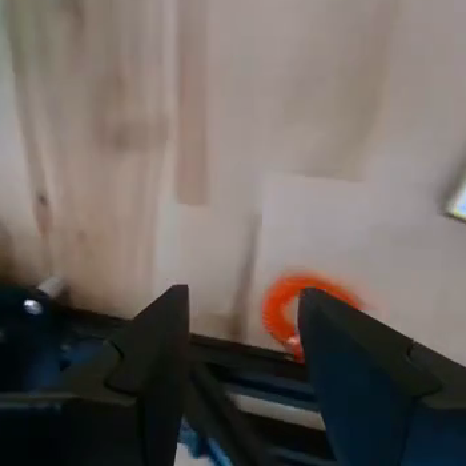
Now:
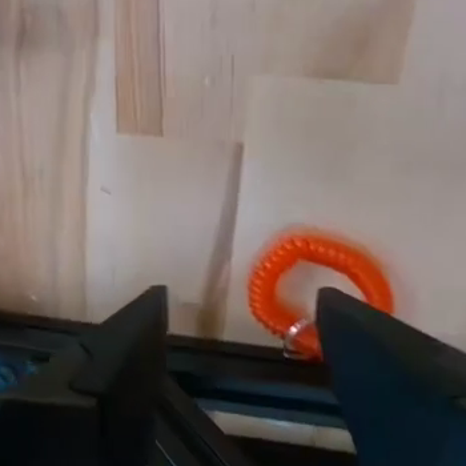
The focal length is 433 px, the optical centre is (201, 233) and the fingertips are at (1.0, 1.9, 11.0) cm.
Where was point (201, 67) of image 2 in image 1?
[232, 165]
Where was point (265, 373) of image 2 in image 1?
[273, 370]
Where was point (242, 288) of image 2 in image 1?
[258, 308]
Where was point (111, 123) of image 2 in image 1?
[171, 196]
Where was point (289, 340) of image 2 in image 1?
[289, 347]
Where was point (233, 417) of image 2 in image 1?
[252, 400]
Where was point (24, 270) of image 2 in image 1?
[110, 286]
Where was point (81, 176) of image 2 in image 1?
[151, 228]
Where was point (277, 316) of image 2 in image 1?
[281, 330]
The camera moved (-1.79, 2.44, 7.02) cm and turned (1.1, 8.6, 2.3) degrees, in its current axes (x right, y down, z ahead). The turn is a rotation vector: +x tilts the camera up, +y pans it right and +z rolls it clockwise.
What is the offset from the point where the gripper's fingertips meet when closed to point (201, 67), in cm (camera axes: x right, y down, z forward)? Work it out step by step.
Same point in image 1: (232, 165)
Lens distortion: small
With the camera's turn undone = (232, 165) rotated by (-1.1, -8.6, -2.3) degrees = (164, 174)
Parallax in y = 174 − 67 = 107 px
Pixels from centre = 174 − 233 = -59 px
Depth = (focal length × move down − pixels from centre × move ahead) ÷ parallax = (433 × 2.44 − (-59) × 7.02) ÷ 107 = (1056.52 − (-414.18)) ÷ 107 = 1470.7 ÷ 107 = 13.7 cm
Right of the camera = (x − centre x) × depth ÷ focal length = (201 − 201) × 13.7 ÷ 433 = 0.0 cm
Down from the camera = (y − centre y) × depth ÷ focal length = (67 − 233) × 13.7 ÷ 433 = -5.3 cm
Offset = (right, down, depth) − fingertips = (0.0, -5.3, 13.7) − (1.0, 1.9, 11.0) = (-1.0, -7.2, 2.7) cm
Between the fingers? no
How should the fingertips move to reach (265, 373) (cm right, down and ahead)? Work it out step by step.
Same point in image 1: (273, 370)
Lens distortion: small
With the camera's turn undone = (273, 370) rotated by (-1.1, -8.6, -2.3) degrees = (213, 375)
Parallax in x = 213 − 265 = -52 px
Pixels from centre = 213 − 201 = 12 px
Depth = (focal length × move right − pixels from centre × move ahead) ÷ parallax = (433 × (-1.79) − 12 × 7.02) ÷ (-52) = (-775.07 − 84.24) ÷ (-52) = -859.31 ÷ (-52) = 16.5 cm
Right of the camera = (x − centre x) × depth ÷ focal length = (265 − 201) × 16.5 ÷ 433 = 2.4 cm
Down from the camera = (y − centre y) × depth ÷ focal length = (373 − 233) × 16.5 ÷ 433 = 5.3 cm
Offset = (right, down, depth) − fingertips = (2.4, 5.3, 16.5) − (1.0, 1.9, 11.0) = (1.4, 3.4, 5.5) cm
Between the fingers? no
